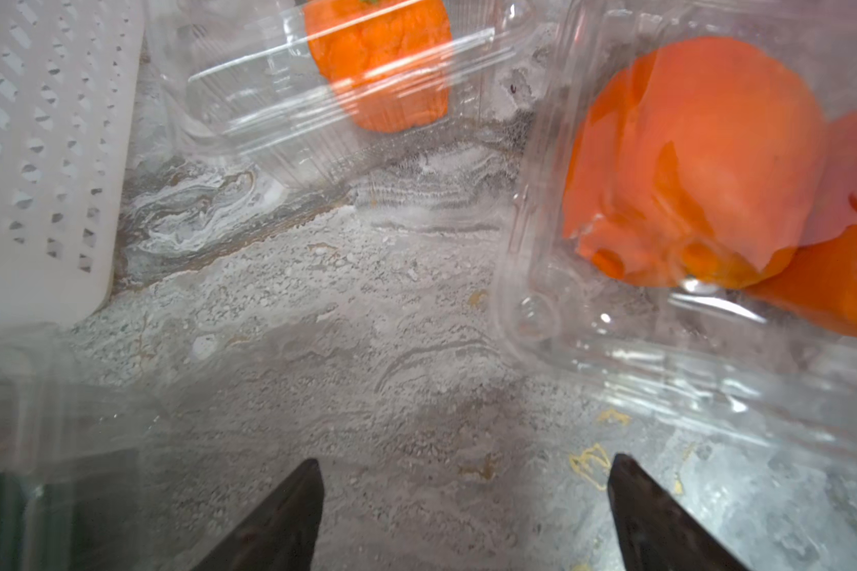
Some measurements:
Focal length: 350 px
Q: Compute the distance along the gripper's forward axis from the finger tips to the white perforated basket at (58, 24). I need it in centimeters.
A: 17.5 cm in the pointing direction.
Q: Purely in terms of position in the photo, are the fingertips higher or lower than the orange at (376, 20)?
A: In the photo, the fingertips appear lower than the orange at (376, 20).
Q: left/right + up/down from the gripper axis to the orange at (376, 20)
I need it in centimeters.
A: Go 3.5 cm to the left and 11.1 cm up.
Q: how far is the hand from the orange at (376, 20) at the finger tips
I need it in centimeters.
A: Estimated at 15.4 cm.
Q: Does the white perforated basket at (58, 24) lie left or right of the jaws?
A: Left, as far as I can tell.
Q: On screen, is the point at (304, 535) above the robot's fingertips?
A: No.
